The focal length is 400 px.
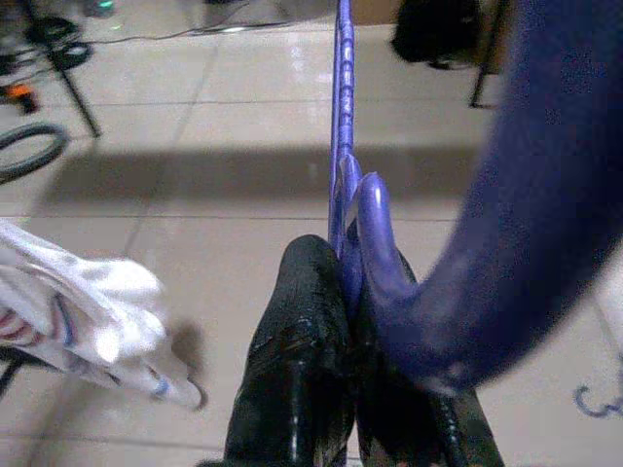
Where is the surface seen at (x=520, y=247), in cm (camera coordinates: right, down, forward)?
(2.9, 0.2, 5.3)

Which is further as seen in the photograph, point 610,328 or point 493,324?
point 610,328

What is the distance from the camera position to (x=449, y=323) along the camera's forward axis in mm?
60

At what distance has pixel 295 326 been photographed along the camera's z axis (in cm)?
6.1

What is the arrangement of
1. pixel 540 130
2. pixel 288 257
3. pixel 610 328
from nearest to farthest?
pixel 540 130 → pixel 288 257 → pixel 610 328

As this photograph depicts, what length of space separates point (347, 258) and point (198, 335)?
2.582ft

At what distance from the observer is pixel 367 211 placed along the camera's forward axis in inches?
2.88

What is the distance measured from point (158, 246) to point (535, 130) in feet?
3.21

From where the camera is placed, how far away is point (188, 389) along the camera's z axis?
718 mm

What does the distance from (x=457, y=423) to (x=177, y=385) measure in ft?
2.39

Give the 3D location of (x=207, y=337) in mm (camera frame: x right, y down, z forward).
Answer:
(-209, 213, 796)

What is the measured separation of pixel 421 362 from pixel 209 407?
748mm

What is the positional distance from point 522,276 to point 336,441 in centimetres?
3.8

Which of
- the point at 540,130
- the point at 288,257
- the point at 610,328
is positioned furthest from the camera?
the point at 610,328

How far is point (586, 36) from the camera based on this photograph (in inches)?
1.81

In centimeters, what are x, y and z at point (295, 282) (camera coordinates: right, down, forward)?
(-0.3, 0.9, 6.9)

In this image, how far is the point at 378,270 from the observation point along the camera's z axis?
0.07 metres

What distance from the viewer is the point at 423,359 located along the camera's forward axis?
6.3 centimetres

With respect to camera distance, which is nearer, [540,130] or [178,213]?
[540,130]

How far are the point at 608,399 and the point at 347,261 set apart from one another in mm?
858

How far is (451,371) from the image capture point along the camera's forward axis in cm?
6.2

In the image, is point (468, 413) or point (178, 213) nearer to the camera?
point (468, 413)

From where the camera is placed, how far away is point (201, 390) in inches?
28.96
